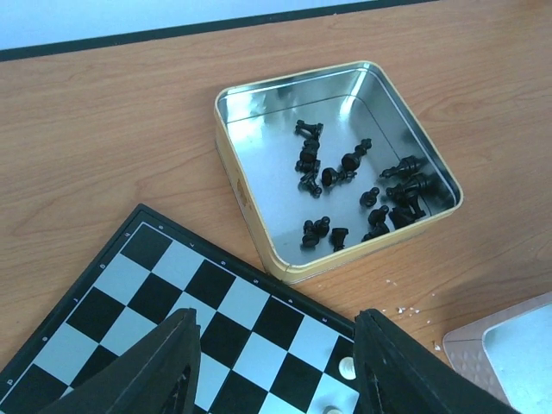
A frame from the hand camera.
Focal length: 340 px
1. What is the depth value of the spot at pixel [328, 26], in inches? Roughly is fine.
18
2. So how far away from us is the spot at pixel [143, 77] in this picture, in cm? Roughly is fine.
38
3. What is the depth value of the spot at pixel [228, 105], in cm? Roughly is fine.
34
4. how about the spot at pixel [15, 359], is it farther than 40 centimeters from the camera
no
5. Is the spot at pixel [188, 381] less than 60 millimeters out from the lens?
no
